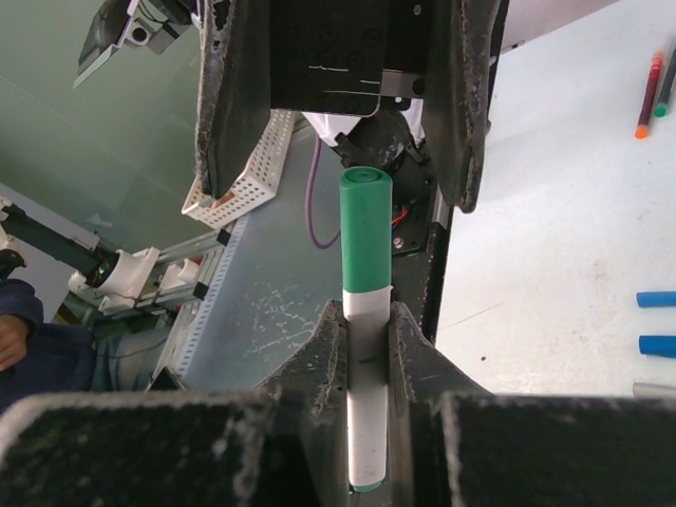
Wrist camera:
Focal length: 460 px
The surface at [66, 152] has a depth from the camera of 173.9 cm.
The z-distance from the camera to the surface at [60, 303] is 195.4 cm.
Looking through the camera, the surface at [496, 181] is about 53.6 cm away.
Along the camera's viewing axis, the surface at [360, 130] is 51.8 cm out.
The camera's distance to the surface at [583, 186] comes out to 45.0 cm.
The distance from the camera to the surface at [285, 188] is 90.1 cm.
